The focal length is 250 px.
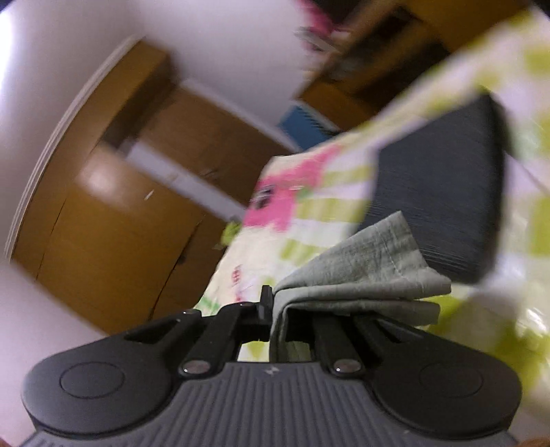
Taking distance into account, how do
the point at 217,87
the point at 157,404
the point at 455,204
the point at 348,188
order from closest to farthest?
the point at 157,404
the point at 455,204
the point at 348,188
the point at 217,87

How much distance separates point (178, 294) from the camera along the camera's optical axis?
228.6 cm

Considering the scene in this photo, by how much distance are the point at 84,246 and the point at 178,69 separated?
2.262 meters

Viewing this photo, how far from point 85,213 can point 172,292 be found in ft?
3.848

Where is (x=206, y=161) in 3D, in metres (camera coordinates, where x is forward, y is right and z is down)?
(2.767, -0.735, -0.768)

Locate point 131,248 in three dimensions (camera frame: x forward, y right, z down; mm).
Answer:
(2138, -1307, 177)

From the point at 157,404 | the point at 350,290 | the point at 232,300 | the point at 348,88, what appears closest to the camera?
the point at 157,404

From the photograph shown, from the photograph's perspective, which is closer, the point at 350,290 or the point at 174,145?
the point at 350,290

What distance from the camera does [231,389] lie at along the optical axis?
0.048 meters

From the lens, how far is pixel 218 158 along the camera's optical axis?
2.800 metres

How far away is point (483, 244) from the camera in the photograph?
0.169 metres

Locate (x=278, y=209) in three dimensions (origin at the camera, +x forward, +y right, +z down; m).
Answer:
(0.883, 0.023, -0.067)

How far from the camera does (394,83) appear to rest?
2.690 ft

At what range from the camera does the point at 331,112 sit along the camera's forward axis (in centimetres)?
129.7

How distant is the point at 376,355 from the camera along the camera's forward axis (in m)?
0.060

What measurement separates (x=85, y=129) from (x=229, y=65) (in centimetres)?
164.4

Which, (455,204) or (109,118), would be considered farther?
(109,118)

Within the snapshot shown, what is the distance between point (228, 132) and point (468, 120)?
2894 mm

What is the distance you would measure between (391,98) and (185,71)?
2551mm

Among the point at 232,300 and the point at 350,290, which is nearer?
the point at 350,290

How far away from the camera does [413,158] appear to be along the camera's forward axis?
0.282 meters

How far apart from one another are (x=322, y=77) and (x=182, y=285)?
2.078m

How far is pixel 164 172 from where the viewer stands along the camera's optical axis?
2654 mm
